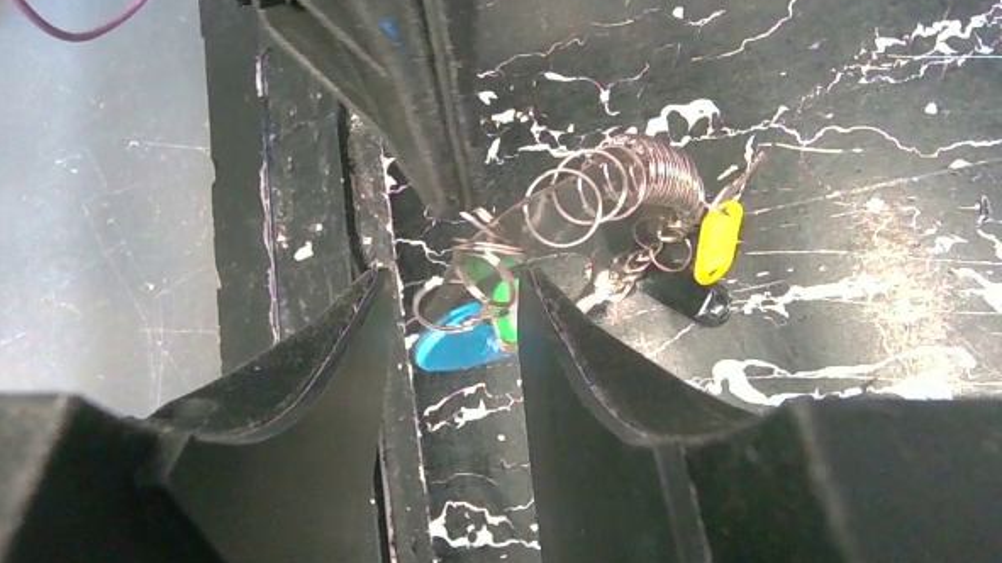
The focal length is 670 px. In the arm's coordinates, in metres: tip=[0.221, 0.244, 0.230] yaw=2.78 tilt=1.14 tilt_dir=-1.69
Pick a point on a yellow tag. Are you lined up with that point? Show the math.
Yellow tag: at (718, 241)
Where the gripper would land, going straight down: (652, 317)
Gap right in the picture ≈ 0.036 m
Gap up in the picture ≈ 0.034 m
Picture right, in the arm's axes = (cos(yaw), sin(yaw)) = (cos(2.78), sin(2.78)) = (-0.935, 0.354)
Picture up, in the arm's axes = (-sin(yaw), cos(yaw)) = (-0.354, -0.935)
Move = gap right × picture right + gap up × picture up = 0.036 × (-0.935, 0.354) + 0.034 × (-0.354, -0.935) = (-0.046, -0.019) m
Target = tip + move = (0.221, 0.244) + (-0.046, -0.019) = (0.175, 0.225) m
Distance to move = √((-0.046)² + (-0.019)²) = 0.050 m
Lined up (within 0.02 m)? 0.050 ≥ 0.02, so no
